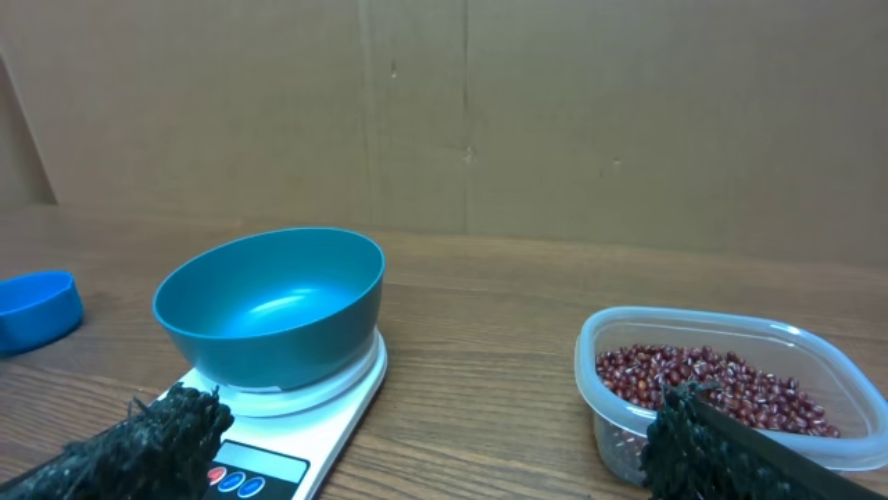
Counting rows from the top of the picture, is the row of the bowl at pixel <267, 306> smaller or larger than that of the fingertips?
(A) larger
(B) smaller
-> (B) smaller
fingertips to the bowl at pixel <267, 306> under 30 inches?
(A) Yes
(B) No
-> (A) Yes
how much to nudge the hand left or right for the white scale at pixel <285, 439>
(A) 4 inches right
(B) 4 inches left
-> (B) 4 inches left
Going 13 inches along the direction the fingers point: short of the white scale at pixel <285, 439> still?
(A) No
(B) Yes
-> (A) No
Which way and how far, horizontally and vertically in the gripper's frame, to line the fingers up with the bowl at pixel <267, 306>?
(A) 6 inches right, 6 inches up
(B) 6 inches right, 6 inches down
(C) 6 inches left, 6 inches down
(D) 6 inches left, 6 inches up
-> (C) 6 inches left, 6 inches down
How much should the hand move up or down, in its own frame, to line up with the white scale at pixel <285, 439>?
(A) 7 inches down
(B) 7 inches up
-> (A) 7 inches down
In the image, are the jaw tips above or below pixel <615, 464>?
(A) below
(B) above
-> (B) above
